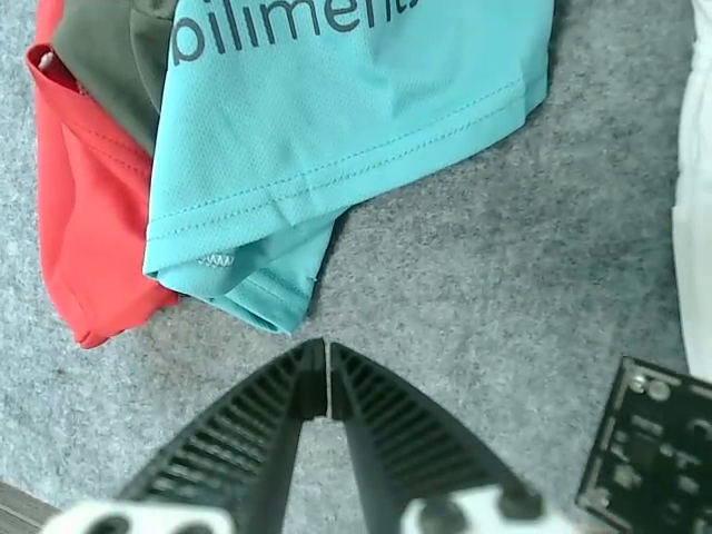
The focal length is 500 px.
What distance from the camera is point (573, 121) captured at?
0.195m

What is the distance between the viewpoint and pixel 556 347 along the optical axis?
0.648ft

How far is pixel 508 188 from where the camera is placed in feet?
0.664

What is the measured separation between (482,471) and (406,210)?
0.143 meters

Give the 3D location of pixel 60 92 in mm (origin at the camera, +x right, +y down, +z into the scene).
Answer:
(-107, -64, 185)

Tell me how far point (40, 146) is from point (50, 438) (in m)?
0.159

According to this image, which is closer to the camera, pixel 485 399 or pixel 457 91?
pixel 457 91

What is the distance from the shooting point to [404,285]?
216mm

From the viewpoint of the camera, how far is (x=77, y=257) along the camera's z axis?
213mm

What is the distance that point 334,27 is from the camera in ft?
0.536

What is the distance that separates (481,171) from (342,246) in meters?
0.067

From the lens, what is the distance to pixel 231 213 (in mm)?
169

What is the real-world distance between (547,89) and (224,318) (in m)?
0.175

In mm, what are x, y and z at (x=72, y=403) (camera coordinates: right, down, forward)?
(-153, 73, 274)

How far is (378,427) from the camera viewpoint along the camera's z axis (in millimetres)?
99

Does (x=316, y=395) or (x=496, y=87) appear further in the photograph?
(x=496, y=87)

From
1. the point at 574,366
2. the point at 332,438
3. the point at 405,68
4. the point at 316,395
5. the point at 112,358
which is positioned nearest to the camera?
the point at 316,395

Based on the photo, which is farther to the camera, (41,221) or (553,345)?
(41,221)

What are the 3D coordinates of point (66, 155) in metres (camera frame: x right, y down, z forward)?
(-0.128, -0.050, 0.225)

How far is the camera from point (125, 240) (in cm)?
20.7

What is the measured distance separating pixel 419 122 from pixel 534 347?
0.098m

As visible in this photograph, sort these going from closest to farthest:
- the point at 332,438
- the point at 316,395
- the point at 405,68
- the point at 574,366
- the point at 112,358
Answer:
the point at 316,395
the point at 405,68
the point at 574,366
the point at 332,438
the point at 112,358

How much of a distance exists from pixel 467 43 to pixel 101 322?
0.593 ft
